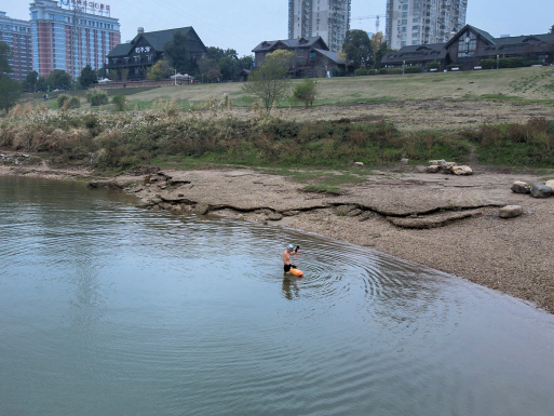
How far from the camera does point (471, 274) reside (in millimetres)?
12178

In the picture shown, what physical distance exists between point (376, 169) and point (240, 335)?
17.3 m

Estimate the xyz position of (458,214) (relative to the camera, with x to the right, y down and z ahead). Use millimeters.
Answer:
(5382, 193, 15970)

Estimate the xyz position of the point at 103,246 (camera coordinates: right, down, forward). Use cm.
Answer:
(-476, 107, 1434)

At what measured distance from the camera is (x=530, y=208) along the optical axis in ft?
52.7

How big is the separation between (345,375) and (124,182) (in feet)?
66.7

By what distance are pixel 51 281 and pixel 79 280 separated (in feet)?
2.03

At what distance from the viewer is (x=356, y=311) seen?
10155mm

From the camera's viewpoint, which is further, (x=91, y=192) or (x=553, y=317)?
(x=91, y=192)

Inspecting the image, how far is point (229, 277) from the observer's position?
1200cm

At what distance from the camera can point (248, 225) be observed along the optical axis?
17274 millimetres

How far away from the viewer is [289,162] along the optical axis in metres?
27.7

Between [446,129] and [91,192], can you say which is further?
[446,129]

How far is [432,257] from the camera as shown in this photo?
13.4 m

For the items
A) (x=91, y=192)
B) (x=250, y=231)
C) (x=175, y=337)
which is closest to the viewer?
(x=175, y=337)

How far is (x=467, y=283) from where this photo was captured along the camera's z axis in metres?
11.8

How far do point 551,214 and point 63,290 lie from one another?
515 inches

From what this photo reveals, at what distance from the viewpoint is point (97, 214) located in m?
18.7

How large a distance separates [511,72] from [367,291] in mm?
52958

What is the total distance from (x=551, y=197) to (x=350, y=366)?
475 inches

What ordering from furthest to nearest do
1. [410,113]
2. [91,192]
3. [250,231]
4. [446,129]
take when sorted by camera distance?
[410,113] → [446,129] → [91,192] → [250,231]

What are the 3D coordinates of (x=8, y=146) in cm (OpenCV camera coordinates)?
(-1906, -436, 3683)

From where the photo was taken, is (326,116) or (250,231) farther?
(326,116)
